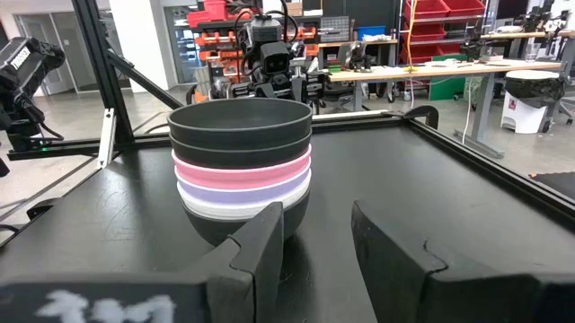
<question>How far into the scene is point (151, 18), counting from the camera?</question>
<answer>about 4886 millimetres</answer>
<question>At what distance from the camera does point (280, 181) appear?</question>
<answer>about 271 millimetres</answer>
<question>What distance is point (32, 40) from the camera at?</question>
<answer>about 752 millimetres</answer>
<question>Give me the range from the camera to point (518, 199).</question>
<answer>about 396 millimetres</answer>
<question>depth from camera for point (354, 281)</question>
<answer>about 293 millimetres</answer>
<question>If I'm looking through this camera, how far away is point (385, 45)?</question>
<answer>about 4113 millimetres</answer>
